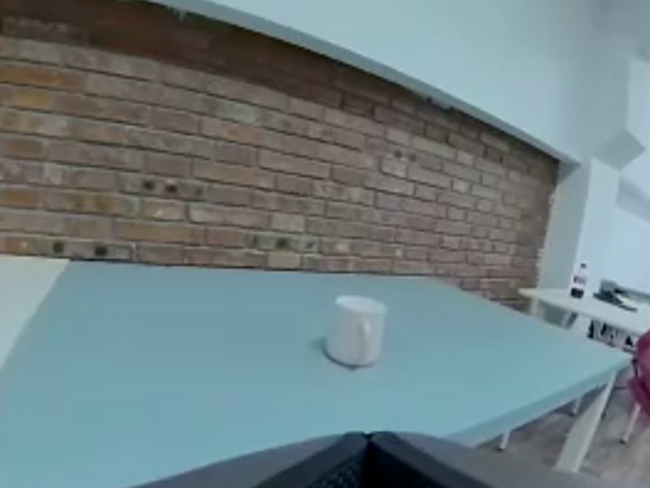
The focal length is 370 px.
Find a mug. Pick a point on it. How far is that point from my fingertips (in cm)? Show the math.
Where the fingertips would meet: pixel (376, 414), depth ≈ 11.0 cm
Mug: pixel (358, 333), depth ≈ 50.7 cm
Forward = object depth - fingertip depth = 50.7 - 11.0 = 39.7 cm
Right of the fingertips ≈ 0.2 cm
Down from the fingertips ≈ 7.2 cm
Straight-line distance = sqrt(forward^2 + right^2 + down^2) = sqrt(39.7^2 + 0.2^2 + 7.2^2) = 40.3 cm
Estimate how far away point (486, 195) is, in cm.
144.8
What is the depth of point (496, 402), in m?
0.472
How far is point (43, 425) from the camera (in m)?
0.267
